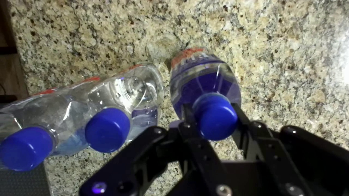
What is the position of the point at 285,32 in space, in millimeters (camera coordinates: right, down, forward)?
(160, -98, 293)

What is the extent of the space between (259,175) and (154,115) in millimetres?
121

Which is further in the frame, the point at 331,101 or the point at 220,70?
the point at 331,101

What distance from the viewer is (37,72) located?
0.313 m

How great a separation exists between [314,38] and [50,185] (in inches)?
20.08

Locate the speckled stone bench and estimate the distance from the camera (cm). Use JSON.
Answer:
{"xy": [286, 54], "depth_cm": 30.2}

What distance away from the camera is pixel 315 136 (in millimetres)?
115

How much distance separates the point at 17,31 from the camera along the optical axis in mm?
296

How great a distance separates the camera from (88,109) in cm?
20.0

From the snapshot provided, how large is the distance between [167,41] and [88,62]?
0.413 ft

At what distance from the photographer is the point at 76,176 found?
0.367 meters

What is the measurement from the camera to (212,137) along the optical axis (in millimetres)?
146

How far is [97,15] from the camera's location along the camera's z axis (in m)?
0.289

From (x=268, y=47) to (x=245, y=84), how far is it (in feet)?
0.210

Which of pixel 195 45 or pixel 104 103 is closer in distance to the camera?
pixel 104 103

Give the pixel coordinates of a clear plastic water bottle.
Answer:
(205, 79)

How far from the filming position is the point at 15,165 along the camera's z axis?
0.490 ft

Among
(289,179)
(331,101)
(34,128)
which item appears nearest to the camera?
(289,179)

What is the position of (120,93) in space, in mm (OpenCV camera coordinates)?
(-48, -5, 175)
